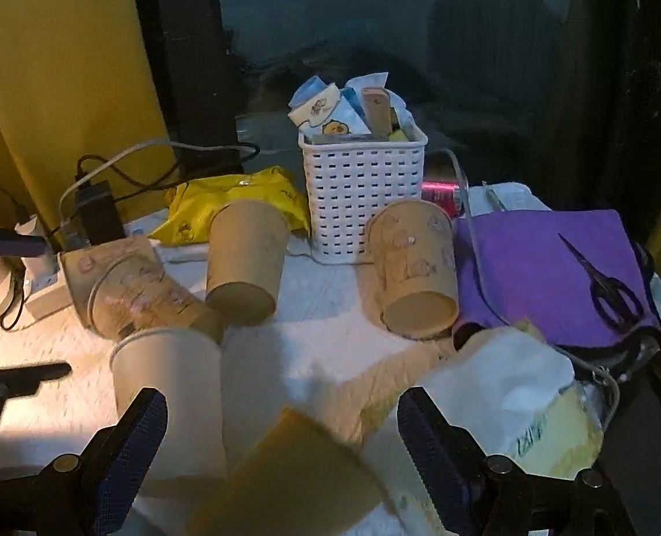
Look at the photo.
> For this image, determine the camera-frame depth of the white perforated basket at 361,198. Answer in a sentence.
The camera is 30 centimeters from the white perforated basket at 361,198.
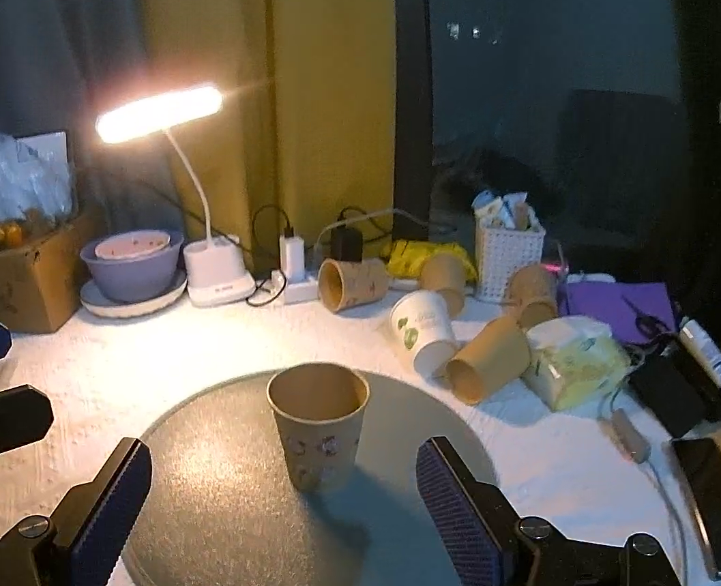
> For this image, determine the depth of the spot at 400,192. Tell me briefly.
The camera is 70 centimeters from the spot at 400,192.
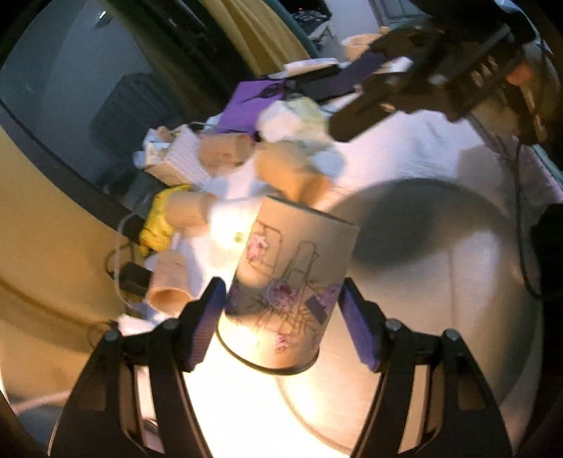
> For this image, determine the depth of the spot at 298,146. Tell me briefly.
The camera is 27 centimeters from the spot at 298,146.
